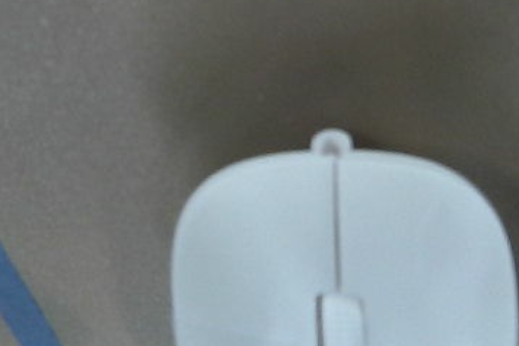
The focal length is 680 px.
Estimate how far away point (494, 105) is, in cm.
10.8
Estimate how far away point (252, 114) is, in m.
0.112
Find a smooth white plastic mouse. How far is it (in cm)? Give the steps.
Location: (346, 276)
Edge pixels: (172, 276), (515, 276)
Apparent size = 515 − 172 = 343 px
Physical size ≈ 5.6 cm
Depth = focal length × physical size / apparent size = 680 × 5.6 / 343 = 11.1 cm
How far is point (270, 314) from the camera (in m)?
0.113
